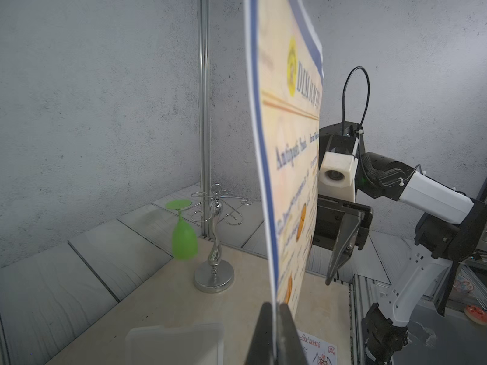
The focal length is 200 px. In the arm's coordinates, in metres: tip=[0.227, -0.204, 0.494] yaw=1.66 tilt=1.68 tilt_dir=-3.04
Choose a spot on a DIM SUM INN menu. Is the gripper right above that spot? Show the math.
DIM SUM INN menu: pixel (283, 44)
Going straight down, the gripper lands at: (269, 308)
Gap right in the image ~ -0.003 m
Gap up in the image ~ 0.017 m
Image right, in the arm's axes = (cos(yaw), sin(yaw)) = (cos(1.66), sin(1.66)) = (-0.089, 0.996)
Image up, in the arm's axes = (-sin(yaw), cos(yaw)) = (-0.996, -0.089)
Move = gap right * image right + gap up * image up = -0.003 * (-0.089, 0.996) + 0.017 * (-0.996, -0.089) = (-0.017, -0.005) m
New position = tip + move = (0.227, -0.204) + (-0.017, -0.005) = (0.210, -0.209) m
Length of the move = sqrt((-0.017)**2 + (-0.005)**2) = 0.018 m
Lined up (within 0.02 m)? 0.018 < 0.02, so yes
